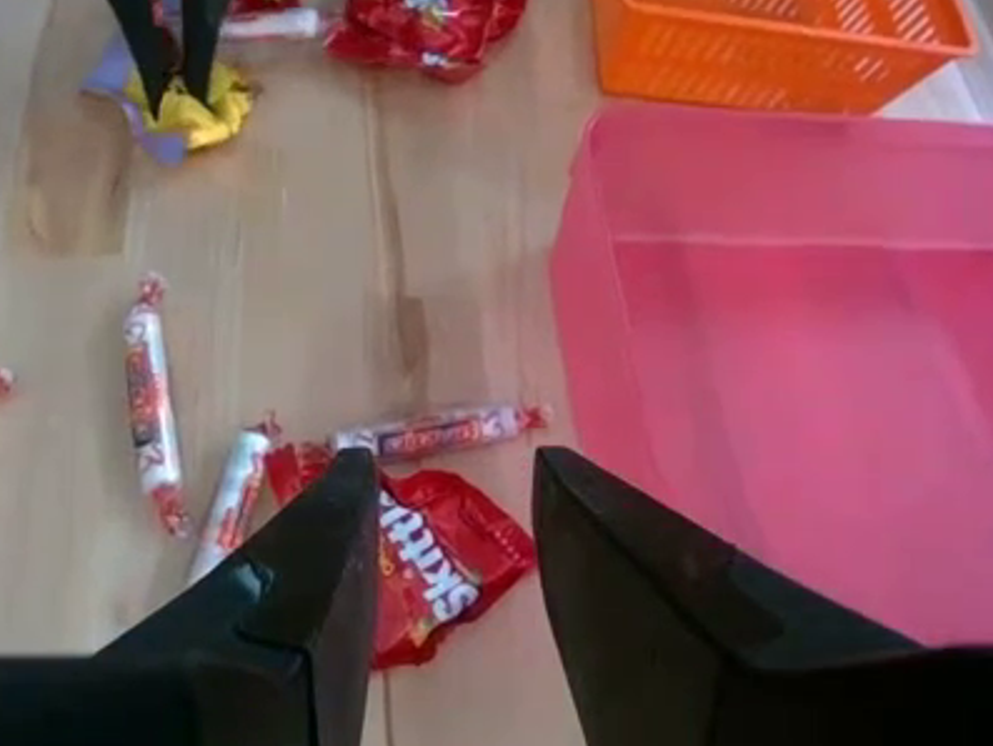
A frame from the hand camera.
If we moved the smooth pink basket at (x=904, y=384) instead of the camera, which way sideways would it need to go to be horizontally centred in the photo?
left

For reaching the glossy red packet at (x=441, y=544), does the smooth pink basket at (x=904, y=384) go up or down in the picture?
down

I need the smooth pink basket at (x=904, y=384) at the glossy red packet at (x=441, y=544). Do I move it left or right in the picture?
left

